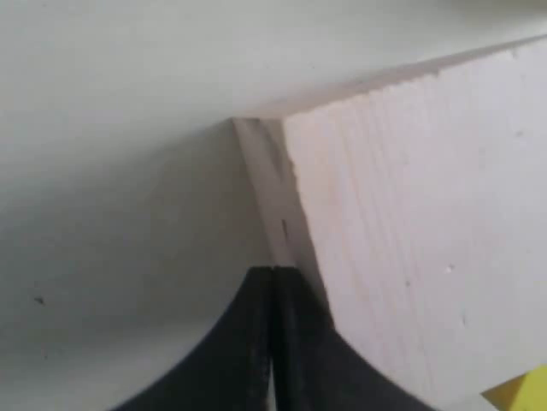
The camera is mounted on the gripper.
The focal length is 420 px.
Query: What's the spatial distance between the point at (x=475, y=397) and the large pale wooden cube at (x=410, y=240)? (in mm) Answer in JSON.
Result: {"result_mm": 158}
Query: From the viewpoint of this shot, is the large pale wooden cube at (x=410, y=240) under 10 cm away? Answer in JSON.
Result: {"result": true}
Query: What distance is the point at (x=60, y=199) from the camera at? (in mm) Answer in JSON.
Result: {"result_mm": 146}
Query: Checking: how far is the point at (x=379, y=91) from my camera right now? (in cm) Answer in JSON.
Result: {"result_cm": 8.0}
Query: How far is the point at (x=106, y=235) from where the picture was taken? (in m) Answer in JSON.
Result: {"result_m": 0.151}
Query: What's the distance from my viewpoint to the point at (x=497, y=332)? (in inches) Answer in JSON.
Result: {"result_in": 3.8}
